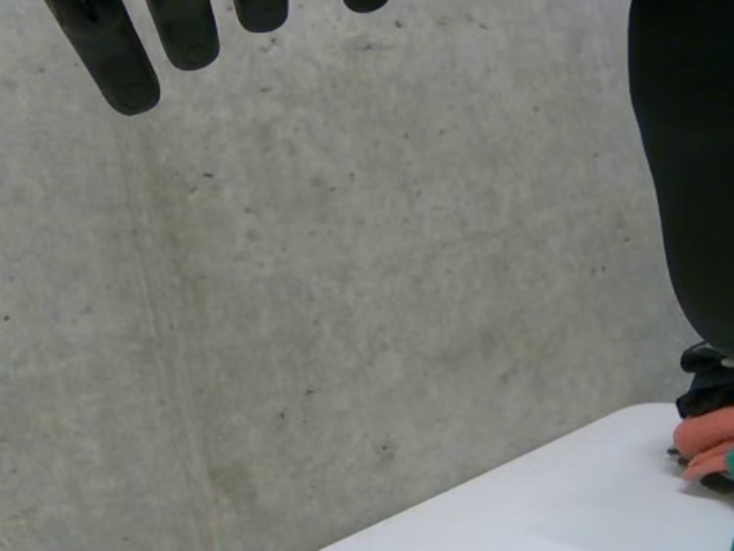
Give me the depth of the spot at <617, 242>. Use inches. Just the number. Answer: 39.2
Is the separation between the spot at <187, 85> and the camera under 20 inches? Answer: no
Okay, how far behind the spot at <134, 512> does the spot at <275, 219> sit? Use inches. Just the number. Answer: 3.8
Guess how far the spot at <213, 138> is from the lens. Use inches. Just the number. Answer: 27.7
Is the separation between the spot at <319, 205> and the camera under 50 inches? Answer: yes
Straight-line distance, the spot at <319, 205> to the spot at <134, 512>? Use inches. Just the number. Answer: 14.8
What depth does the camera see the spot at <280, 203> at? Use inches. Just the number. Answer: 28.9
